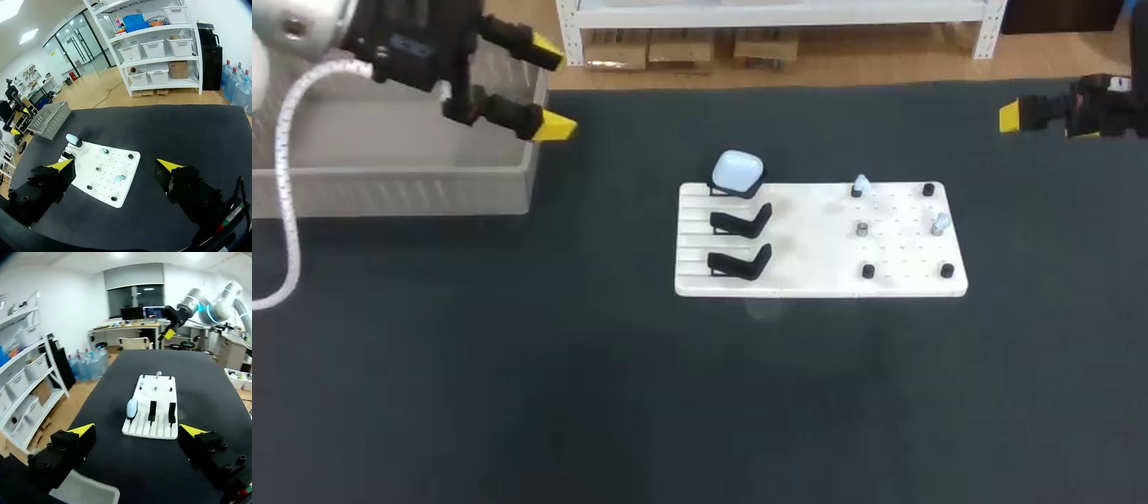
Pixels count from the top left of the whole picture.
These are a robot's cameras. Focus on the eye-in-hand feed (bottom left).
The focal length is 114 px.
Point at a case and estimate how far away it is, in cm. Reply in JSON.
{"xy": [132, 408], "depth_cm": 31.4}
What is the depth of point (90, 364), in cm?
170.2
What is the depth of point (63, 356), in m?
1.47
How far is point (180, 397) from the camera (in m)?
0.40
